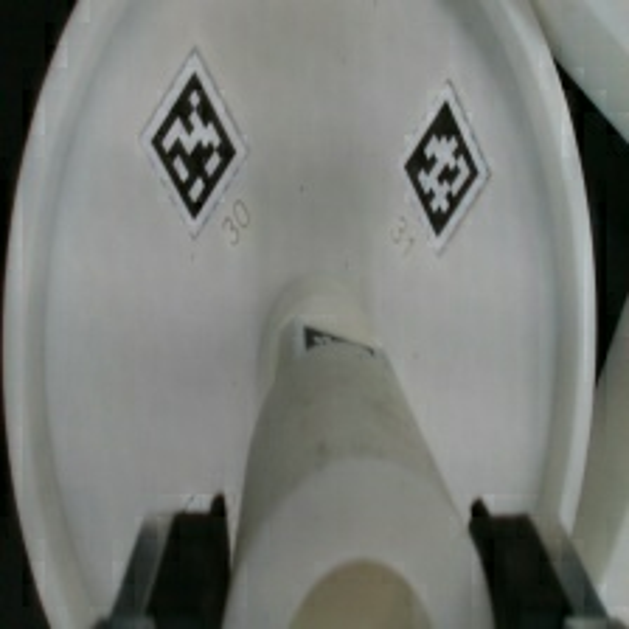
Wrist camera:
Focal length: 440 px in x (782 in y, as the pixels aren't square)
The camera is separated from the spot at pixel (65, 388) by 15.0 centimetres.
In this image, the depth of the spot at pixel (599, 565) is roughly 16.1 centimetres.
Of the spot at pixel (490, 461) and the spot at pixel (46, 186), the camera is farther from the spot at pixel (490, 461).
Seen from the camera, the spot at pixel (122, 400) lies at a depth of 15.3 centimetres.
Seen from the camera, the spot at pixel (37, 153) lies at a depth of 13.5 centimetres.
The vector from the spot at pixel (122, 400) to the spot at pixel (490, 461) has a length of 13.6 centimetres.
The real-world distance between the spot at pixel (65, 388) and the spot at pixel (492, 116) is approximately 15.7 centimetres.
